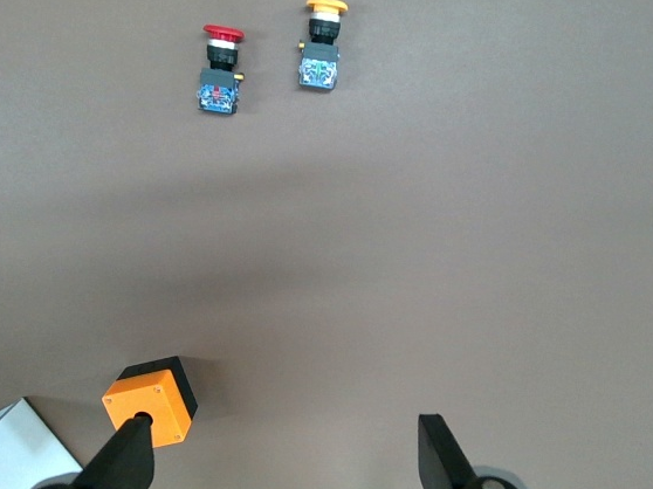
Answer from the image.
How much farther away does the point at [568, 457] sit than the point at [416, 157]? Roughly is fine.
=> 4 inches
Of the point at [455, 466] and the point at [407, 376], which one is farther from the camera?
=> the point at [407, 376]
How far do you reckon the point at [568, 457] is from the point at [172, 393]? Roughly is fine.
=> 20 inches
